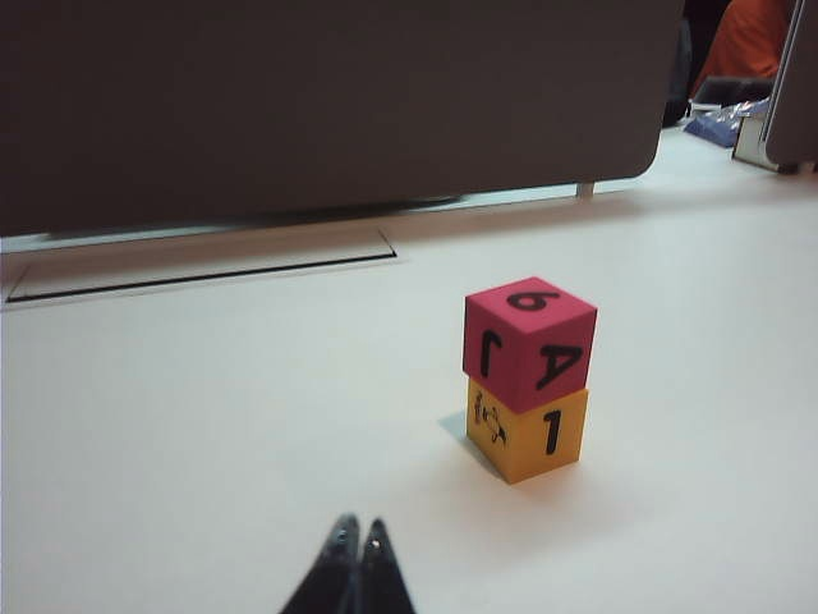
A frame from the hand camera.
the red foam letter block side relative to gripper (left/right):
right
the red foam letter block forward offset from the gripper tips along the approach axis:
18.2 centimeters
